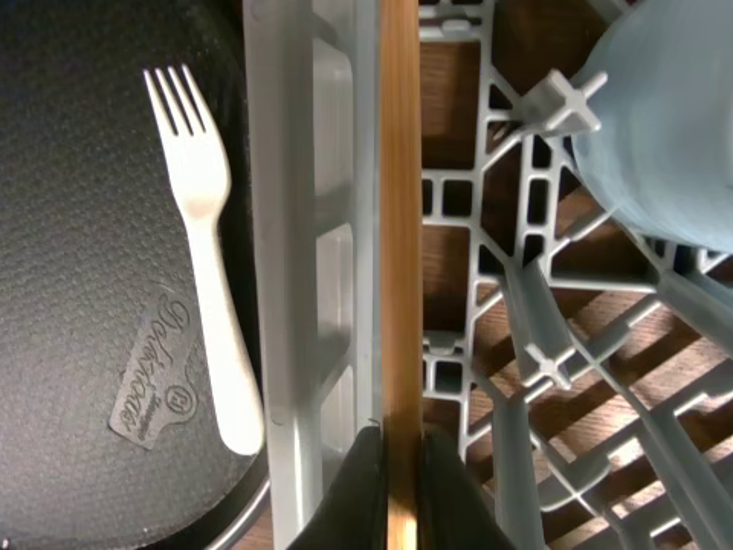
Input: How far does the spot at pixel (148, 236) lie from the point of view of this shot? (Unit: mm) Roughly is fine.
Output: 216 mm
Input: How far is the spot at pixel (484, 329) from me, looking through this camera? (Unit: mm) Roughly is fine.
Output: 190 mm
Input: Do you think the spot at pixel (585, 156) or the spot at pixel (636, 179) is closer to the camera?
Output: the spot at pixel (636, 179)
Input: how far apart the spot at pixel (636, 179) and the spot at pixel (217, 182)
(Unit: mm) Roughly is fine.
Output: 149 mm
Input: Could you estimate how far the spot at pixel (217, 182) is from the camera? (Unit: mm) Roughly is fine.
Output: 197 mm
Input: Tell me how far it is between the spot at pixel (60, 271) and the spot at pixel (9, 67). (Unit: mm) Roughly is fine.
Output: 86 mm
